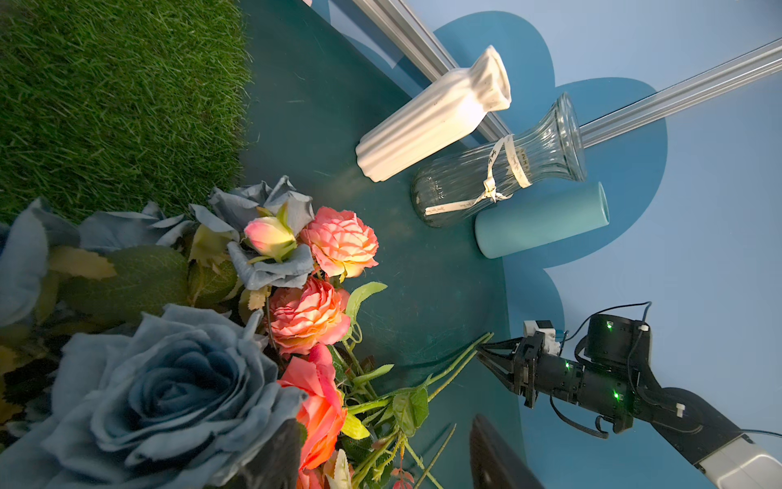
[request] Straight-line distance, gripper fingertips to the white ribbed vase at pixel <444, 114>? A rough figure will do.
[reply] 259 mm.
[request] how far sideways is the white ribbon at pixel <490, 186> from the tool tip
A rough figure will do.
[reply] Right 132 mm.
[request] How far ahead, along the approach direction, is the white ribbon at pixel <490, 186> from the gripper fingers? A rough figure will do.
[reply] 288 mm.
